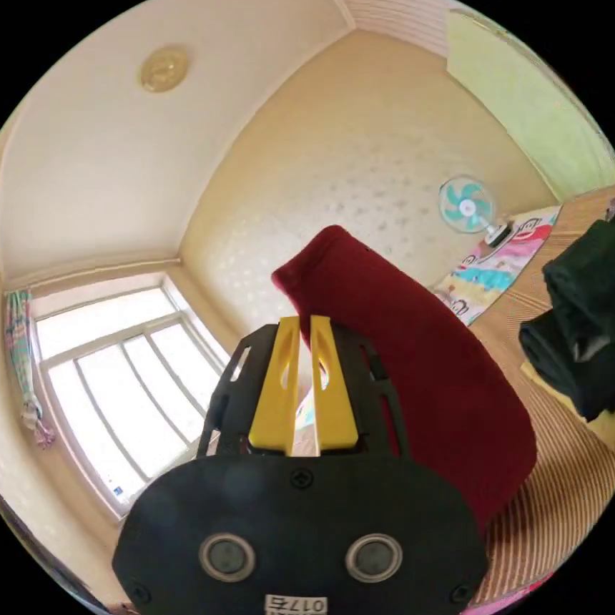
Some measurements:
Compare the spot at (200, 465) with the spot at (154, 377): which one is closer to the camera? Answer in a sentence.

The spot at (200, 465) is closest.

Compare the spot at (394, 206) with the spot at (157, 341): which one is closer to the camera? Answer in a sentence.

The spot at (394, 206) is closest.

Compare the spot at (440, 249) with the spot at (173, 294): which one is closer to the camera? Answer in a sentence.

The spot at (440, 249) is closest.

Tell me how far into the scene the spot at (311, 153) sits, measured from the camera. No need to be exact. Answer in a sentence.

I'd estimate 1.3 meters.

